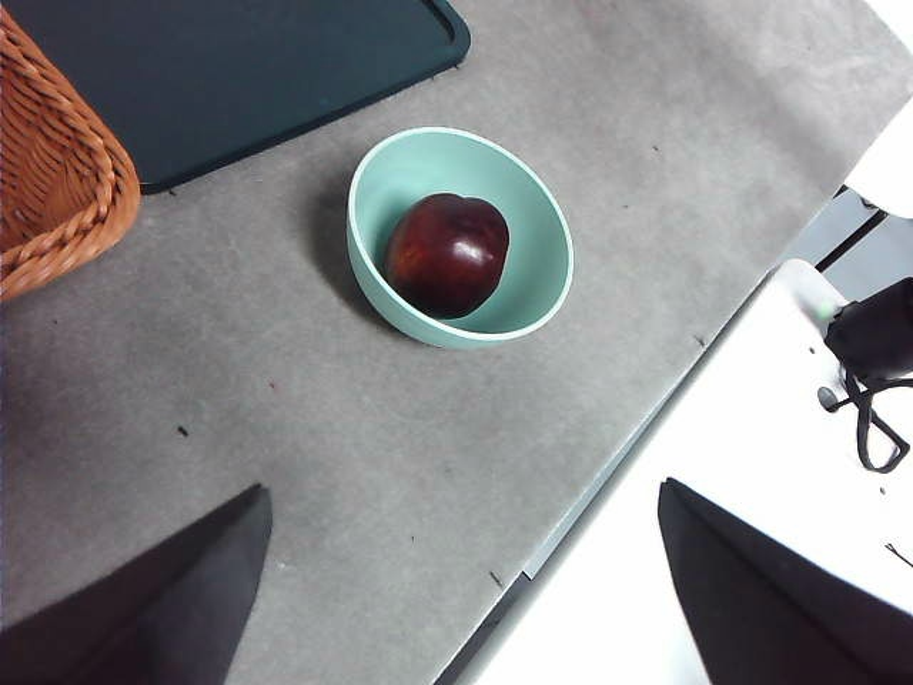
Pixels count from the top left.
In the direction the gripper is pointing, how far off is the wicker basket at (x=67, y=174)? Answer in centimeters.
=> I'd say 16.1 centimeters.
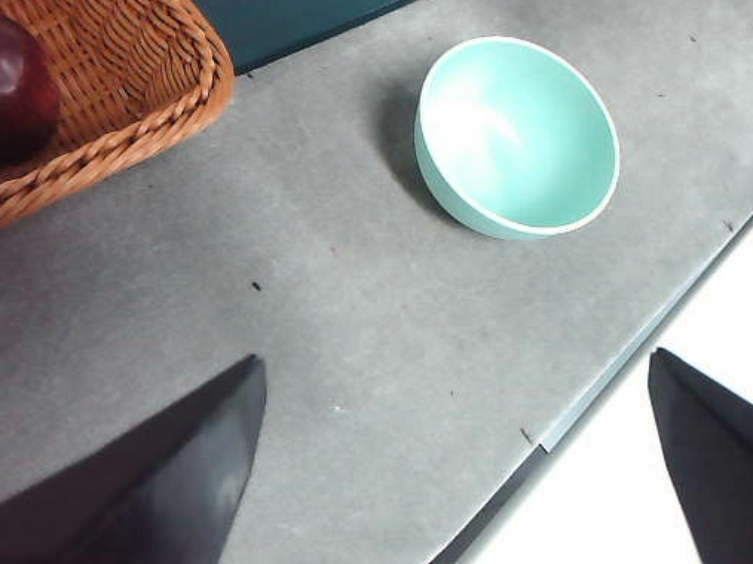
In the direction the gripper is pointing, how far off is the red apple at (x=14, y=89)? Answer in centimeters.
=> I'd say 16.6 centimeters.
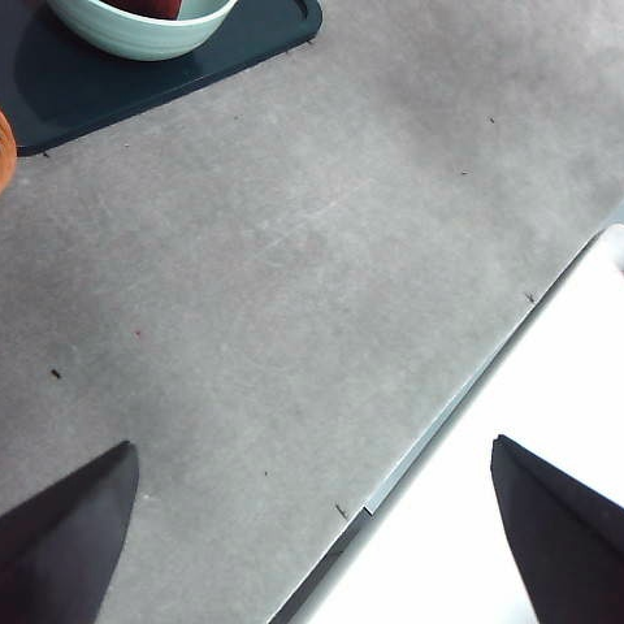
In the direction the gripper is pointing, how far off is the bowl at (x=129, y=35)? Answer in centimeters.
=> I'd say 23.9 centimeters.
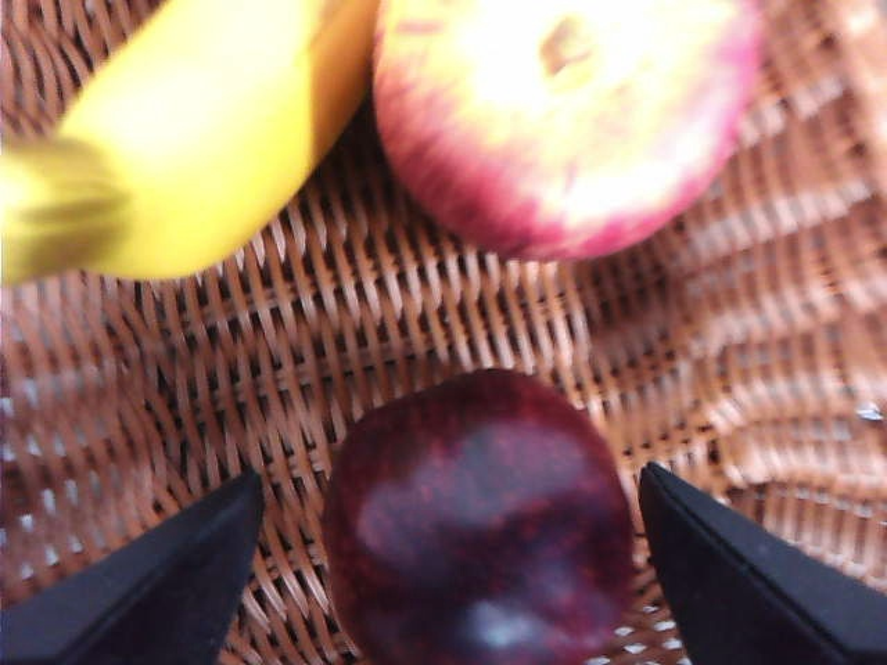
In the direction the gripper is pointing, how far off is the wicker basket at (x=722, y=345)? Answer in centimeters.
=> I'd say 3.8 centimeters.
